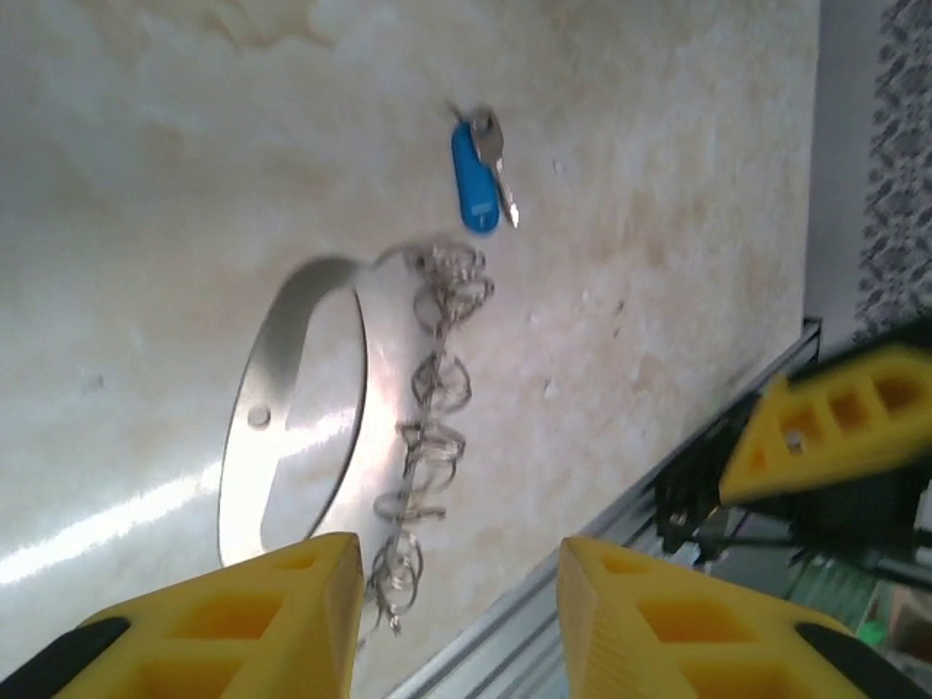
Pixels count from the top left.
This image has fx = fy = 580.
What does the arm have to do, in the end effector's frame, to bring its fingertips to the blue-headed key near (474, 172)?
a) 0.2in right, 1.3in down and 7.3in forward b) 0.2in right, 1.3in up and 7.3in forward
b
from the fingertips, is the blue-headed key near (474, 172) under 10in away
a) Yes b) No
a
